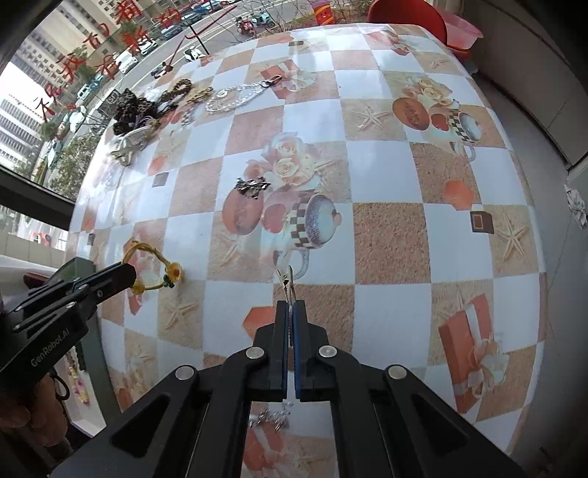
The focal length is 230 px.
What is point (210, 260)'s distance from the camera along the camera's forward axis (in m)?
0.198

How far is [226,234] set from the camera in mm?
199

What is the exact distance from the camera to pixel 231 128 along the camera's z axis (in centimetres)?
23.1

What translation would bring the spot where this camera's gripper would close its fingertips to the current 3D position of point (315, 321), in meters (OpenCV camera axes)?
(0.020, 0.017, 0.035)

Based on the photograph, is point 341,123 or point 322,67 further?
point 322,67

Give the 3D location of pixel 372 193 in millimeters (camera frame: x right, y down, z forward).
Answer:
(70, -48, 174)

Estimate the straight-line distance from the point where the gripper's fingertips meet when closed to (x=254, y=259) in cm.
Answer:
7.1

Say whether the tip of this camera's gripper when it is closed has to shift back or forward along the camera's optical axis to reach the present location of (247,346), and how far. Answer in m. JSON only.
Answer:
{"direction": "forward", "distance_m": 0.043}

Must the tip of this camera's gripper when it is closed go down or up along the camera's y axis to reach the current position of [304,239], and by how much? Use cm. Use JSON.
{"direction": "up", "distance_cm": 4.6}

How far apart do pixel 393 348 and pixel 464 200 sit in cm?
13.9

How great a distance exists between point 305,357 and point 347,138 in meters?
0.192

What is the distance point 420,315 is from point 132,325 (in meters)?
0.292

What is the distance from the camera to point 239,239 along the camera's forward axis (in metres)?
0.195

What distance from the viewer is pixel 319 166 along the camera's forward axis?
0.627 ft

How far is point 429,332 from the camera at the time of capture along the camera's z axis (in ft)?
0.458

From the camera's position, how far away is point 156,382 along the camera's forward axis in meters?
0.186

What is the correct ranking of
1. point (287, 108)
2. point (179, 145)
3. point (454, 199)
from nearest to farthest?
point (454, 199), point (287, 108), point (179, 145)

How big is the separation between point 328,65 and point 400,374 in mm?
333

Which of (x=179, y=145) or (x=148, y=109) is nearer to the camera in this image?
(x=179, y=145)

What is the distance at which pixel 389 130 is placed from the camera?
182 mm

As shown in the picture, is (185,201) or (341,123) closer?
(341,123)

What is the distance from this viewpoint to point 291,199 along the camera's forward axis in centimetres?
19.1

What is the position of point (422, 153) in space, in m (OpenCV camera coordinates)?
(0.125, -0.090, 0.169)

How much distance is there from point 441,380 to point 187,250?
25.6 centimetres

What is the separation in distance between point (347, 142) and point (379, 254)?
10.9 cm

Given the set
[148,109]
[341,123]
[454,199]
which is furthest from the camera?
[148,109]

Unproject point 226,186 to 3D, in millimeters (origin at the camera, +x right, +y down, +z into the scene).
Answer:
(-60, -64, 212)
